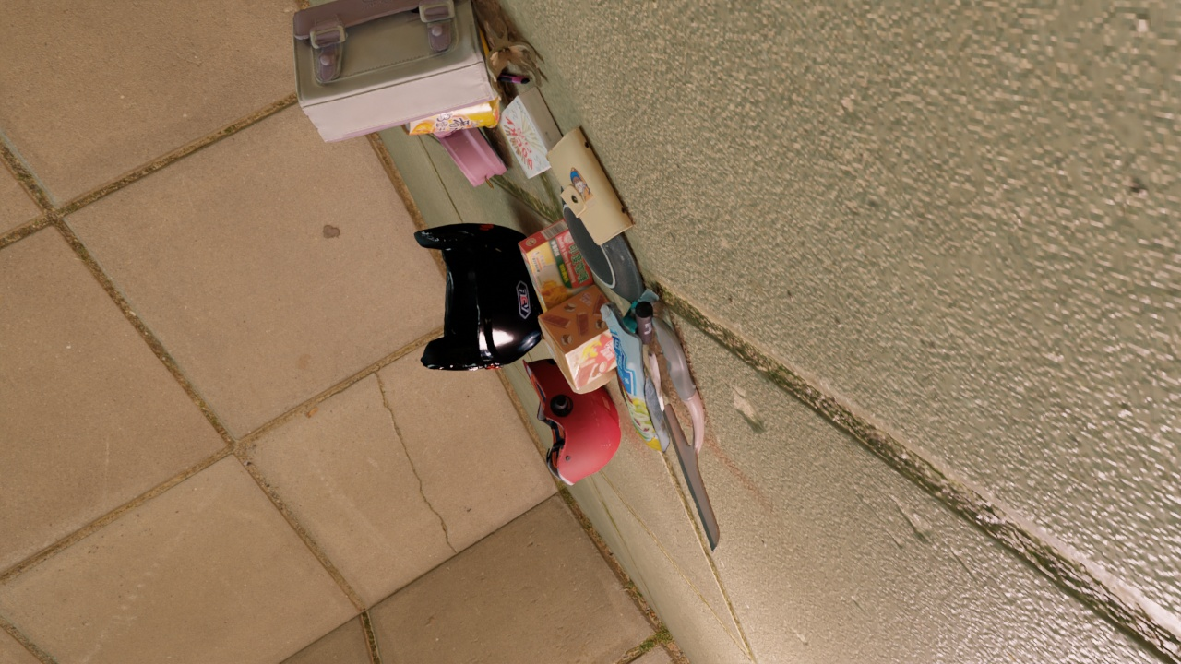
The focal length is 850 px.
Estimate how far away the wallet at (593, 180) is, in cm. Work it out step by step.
Edges: (558, 141), (612, 239)
Real span ≈ 11.8 cm
Span in pixels = √((612 − 558)² + (239 − 141)²) = 112 px
Depth = focal length × real span / span in pixels = 850 × 11.8 / 112 = 89.6 cm
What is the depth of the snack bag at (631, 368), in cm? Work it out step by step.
Edges: (613, 304), (656, 449)
Real span ≈ 18.7 cm
Span in pixels = √((656 − 613)² + (449 − 304)²) = 151 px
Depth = focal length × real span / span in pixels = 850 × 18.7 / 151 = 105.3 cm
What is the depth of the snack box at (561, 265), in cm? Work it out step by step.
Edges: (536, 232), (570, 297)
Real span ≈ 9.8 cm
Span in pixels = √((570 − 536)² + (297 − 232)²) = 73 px
Depth = focal length × real span / span in pixels = 850 × 9.8 / 73 = 114.1 cm
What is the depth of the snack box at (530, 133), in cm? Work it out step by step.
Edges: (514, 98), (549, 169)
Real span ≈ 9.3 cm
Span in pixels = √((549 − 514)² + (169 − 98)²) = 79 px
Depth = focal length × real span / span in pixels = 850 × 9.3 / 79 = 100.1 cm
